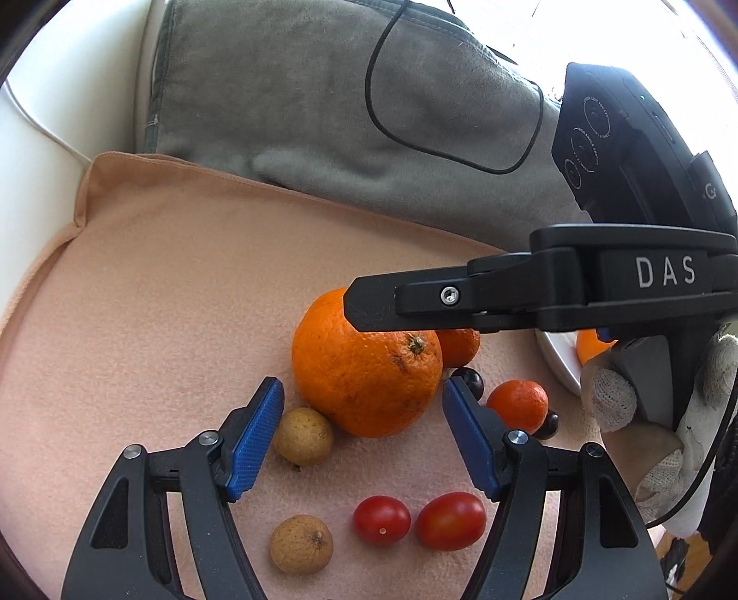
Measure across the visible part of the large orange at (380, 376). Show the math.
Actual size ~ 6.6 cm
Edges: (294, 335), (430, 401)
Size in pixels = sqrt((430 - 294)**2 + (401 - 335)**2) = 151 px
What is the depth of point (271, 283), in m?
0.172
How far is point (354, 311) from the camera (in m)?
0.093
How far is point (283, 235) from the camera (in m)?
0.203
